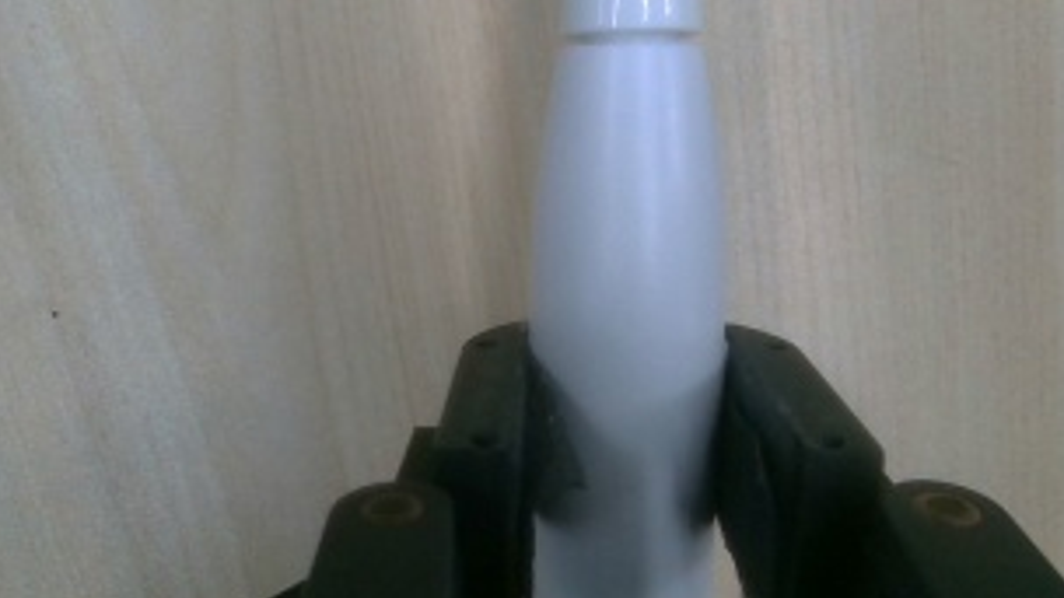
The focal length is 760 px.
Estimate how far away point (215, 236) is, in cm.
11.3
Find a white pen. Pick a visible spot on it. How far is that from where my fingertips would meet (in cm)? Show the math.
Where the fingertips would meet: pixel (611, 376), depth ≈ 11.2 cm
White pen: pixel (624, 264), depth ≈ 8.3 cm
Ahead = object depth − fingertip depth = 8.3 − 11.2 = -2.9 cm
Right of the fingertips ≈ -0.1 cm
Down from the fingertips ≈ -1.4 cm
Straight-line distance = √(ahead² + right² + down²) = √((-2.9)² + (-0.1)² + (-1.4)²) = 3.2 cm
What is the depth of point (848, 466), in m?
0.070
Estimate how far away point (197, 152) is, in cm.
11.0
